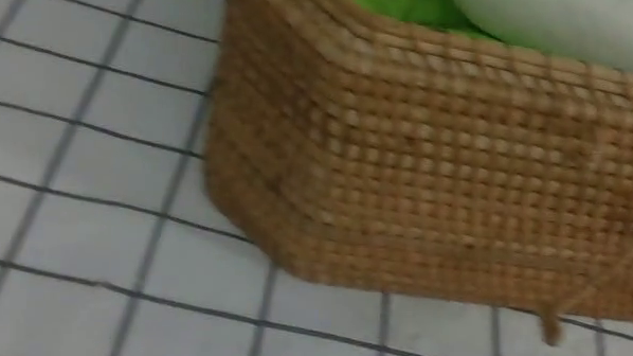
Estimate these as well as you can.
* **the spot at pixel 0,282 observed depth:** 37 centimetres
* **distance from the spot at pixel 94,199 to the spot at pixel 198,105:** 7 centimetres
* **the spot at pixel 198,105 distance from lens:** 46 centimetres
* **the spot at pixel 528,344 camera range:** 40 centimetres
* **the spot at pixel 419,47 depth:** 32 centimetres
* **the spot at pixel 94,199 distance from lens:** 41 centimetres
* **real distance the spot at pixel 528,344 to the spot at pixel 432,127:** 12 centimetres
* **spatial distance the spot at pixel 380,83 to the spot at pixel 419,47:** 2 centimetres
